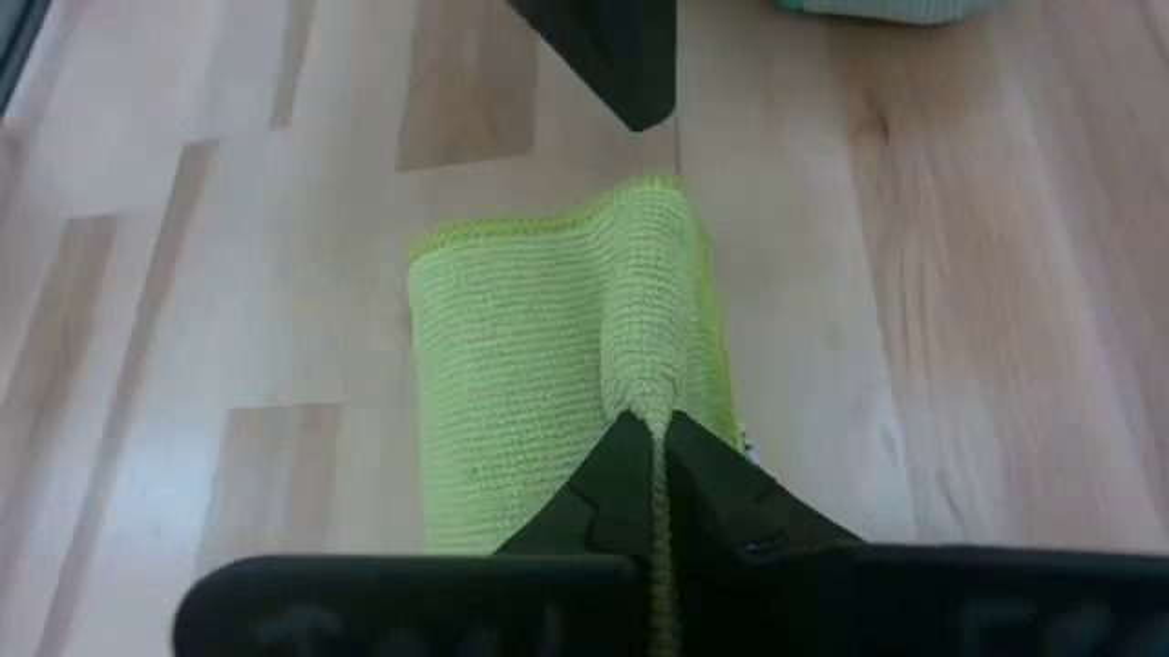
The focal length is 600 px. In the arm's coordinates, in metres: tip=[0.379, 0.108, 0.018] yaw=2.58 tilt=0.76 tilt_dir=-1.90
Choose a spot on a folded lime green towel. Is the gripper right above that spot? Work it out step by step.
Folded lime green towel: at (547, 365)
Where the gripper would land: (661, 460)
Gap right in the image: about -0.021 m
Gap up in the image: about 0.017 m
Image right, in the arm's axes = (cos(yaw), sin(yaw)) = (cos(2.58), sin(2.58)) = (-0.846, 0.533)
Image up, in the arm's axes = (-sin(yaw), cos(yaw)) = (-0.533, -0.846)
Move = gap right * image right + gap up * image up = -0.021 * (-0.846, 0.533) + 0.017 * (-0.533, -0.846) = (0.009, -0.026) m
Goal = tip + move = (0.379, 0.108) + (0.009, -0.026) = (0.388, 0.082) m
Length of the move = sqrt(0.009^2 + (-0.026)^2) = 0.028 m
Lined up (within 0.02 m)? 0.028 >= 0.02, so no
